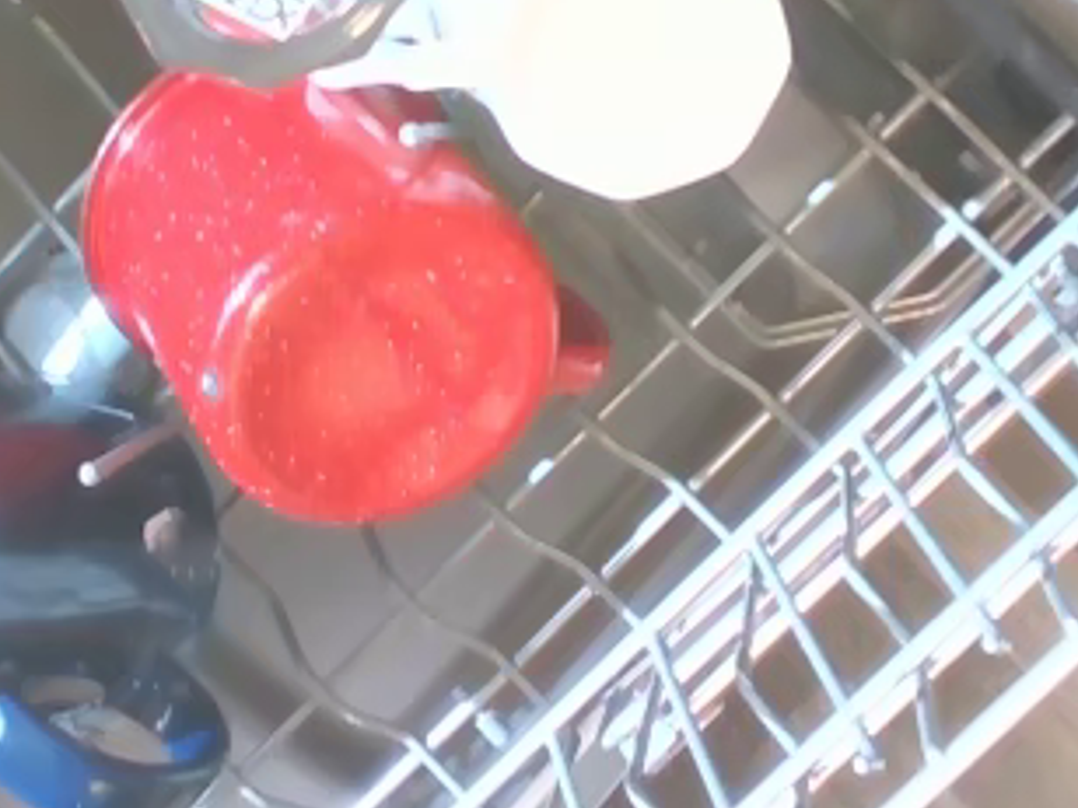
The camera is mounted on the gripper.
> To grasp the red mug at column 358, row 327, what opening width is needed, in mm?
75 mm
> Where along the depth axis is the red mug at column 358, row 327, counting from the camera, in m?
0.423 m
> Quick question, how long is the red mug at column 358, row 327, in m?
0.114 m
